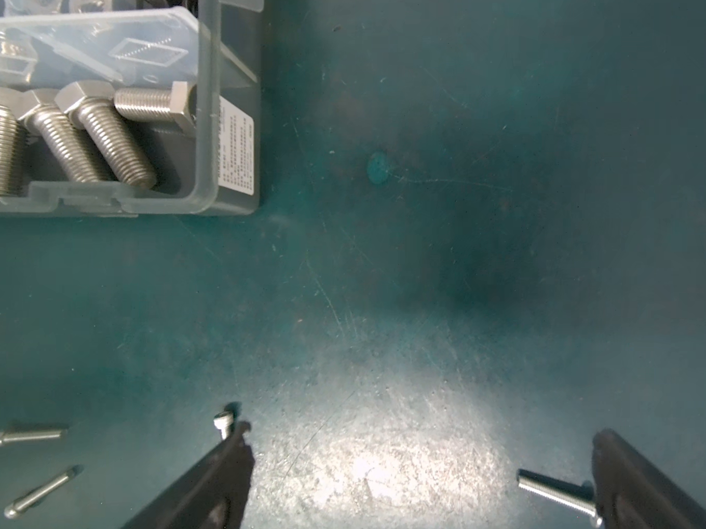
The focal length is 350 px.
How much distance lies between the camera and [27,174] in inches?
8.99

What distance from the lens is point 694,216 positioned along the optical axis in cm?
13.9

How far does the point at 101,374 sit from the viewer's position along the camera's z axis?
0.730ft

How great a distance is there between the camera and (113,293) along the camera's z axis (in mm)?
221

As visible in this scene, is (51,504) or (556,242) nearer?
(556,242)

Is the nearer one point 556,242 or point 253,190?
point 556,242

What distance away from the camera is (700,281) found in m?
0.14

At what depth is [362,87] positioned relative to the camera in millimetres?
183

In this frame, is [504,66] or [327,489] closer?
[504,66]

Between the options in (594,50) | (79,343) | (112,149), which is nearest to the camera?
(594,50)

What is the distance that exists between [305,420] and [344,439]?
0.02m

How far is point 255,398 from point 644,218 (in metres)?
0.21

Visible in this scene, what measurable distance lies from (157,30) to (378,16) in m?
0.10

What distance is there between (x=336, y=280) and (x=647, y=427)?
0.539 ft

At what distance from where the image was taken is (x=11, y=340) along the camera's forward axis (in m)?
0.24

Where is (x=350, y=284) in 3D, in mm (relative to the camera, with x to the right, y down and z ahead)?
(0, 9, 184)

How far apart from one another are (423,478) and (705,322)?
153 mm

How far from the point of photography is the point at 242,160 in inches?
6.83

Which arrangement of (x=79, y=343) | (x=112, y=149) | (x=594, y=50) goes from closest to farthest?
(x=594, y=50) < (x=112, y=149) < (x=79, y=343)

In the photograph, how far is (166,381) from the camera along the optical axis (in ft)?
0.69

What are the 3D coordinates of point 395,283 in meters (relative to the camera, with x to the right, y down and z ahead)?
(0.023, 0.009, 0.178)

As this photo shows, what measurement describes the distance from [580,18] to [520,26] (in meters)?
0.03

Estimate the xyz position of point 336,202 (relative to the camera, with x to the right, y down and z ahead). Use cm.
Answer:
(-0.7, -3.1, 18.6)
